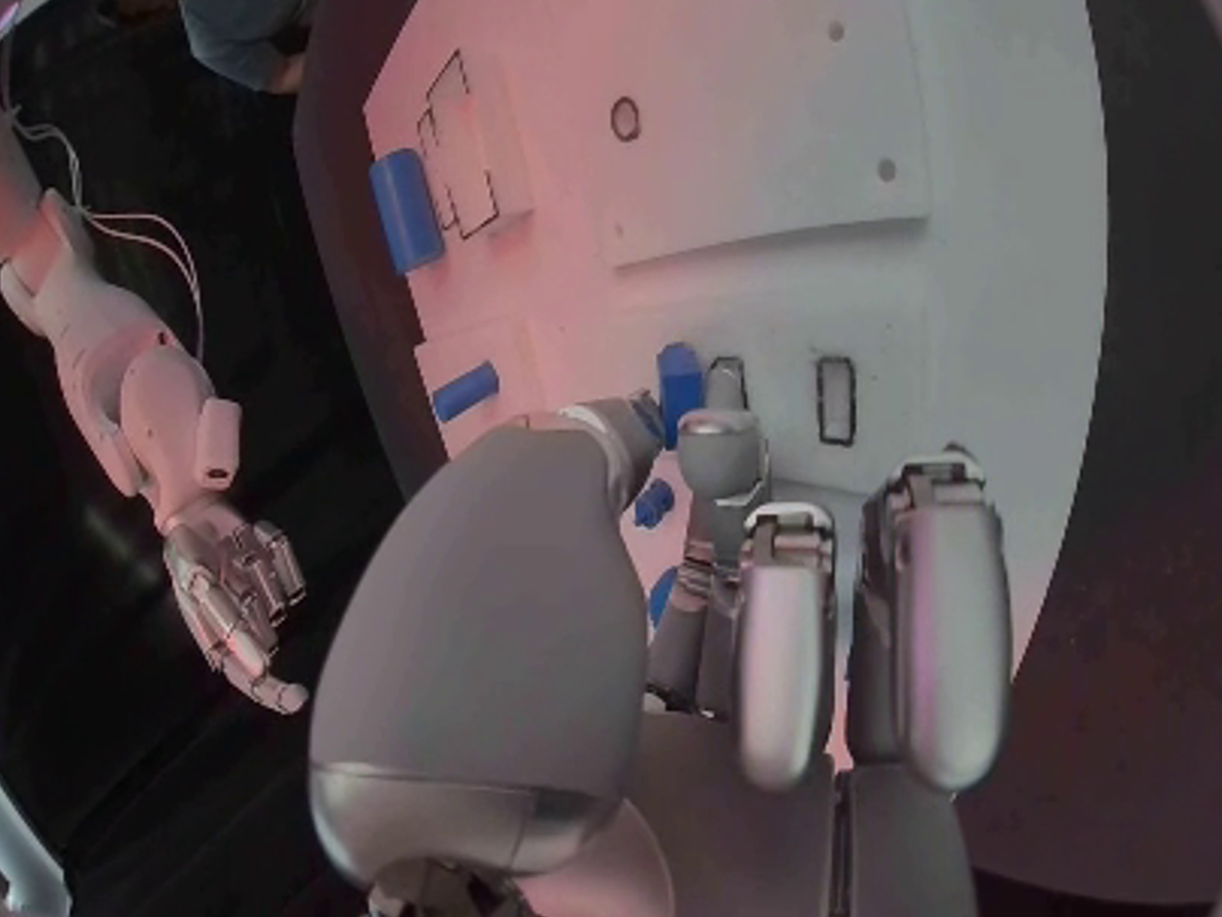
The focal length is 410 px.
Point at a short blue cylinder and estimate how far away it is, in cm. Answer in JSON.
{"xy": [406, 210], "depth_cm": 20.2}
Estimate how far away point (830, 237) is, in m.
0.101
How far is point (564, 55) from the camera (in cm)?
12.4
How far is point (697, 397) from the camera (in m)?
0.131
